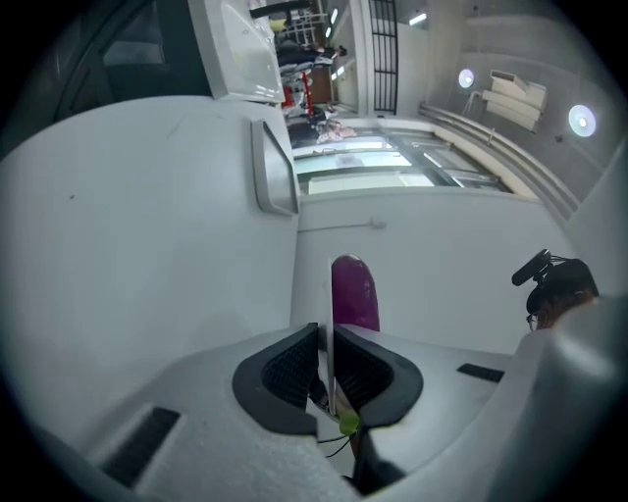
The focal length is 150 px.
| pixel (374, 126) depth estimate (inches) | 96.6 |
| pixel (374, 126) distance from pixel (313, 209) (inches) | 119.7 |
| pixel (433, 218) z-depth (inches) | 30.2 |
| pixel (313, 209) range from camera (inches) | 35.7 |
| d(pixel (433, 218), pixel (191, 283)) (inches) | 43.0 |
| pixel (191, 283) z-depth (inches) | 5.6 |
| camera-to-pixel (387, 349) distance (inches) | 2.4 |
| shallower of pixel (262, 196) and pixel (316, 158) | pixel (262, 196) |
